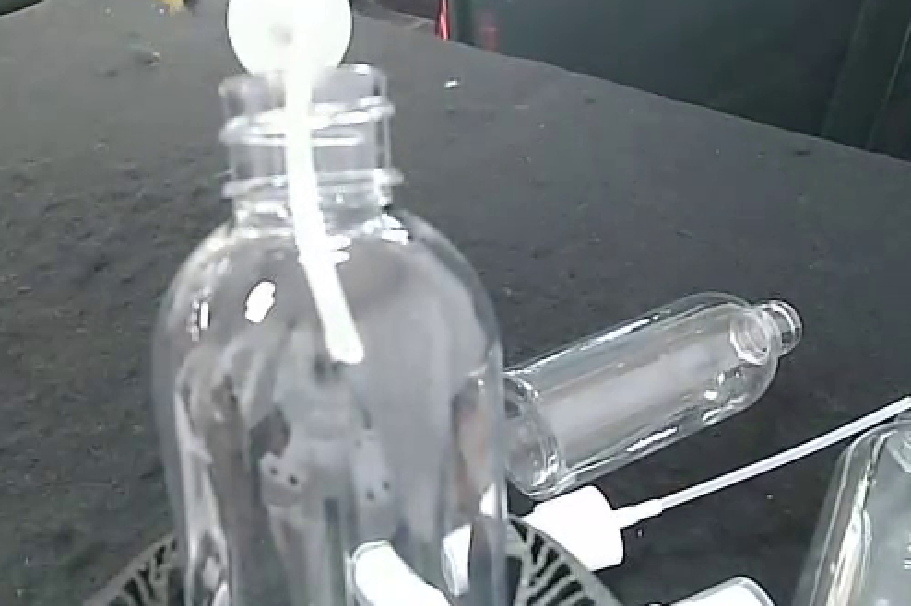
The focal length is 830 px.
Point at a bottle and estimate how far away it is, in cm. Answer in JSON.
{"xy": [622, 393], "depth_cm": 24.9}
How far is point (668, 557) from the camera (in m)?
0.24
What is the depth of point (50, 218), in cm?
39.7
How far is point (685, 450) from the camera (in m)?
0.27
